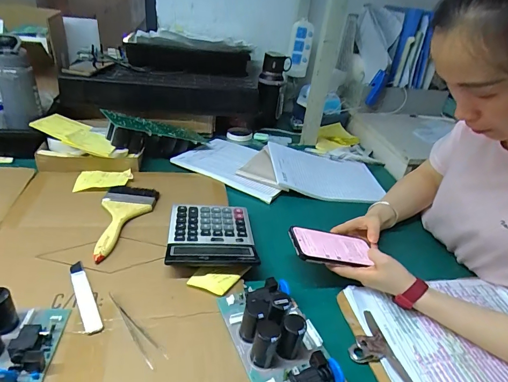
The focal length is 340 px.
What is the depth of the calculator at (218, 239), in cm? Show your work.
Edge pixels: (164, 259), (259, 259)
Real span across the line of sight ≈ 16.7 cm
Span in the image = 259 − 164 = 95 px
Depth = focal length × real span / span in the image = 340 × 16.7 / 95 = 59.8 cm
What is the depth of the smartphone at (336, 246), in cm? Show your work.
Edge pixels: (288, 233), (369, 248)
Real span across the line of sight ≈ 13.5 cm
Span in the image = √((369 − 288)² + (248 − 233)²) = 82 px
Depth = focal length × real span / span in the image = 340 × 13.5 / 82 = 56.0 cm
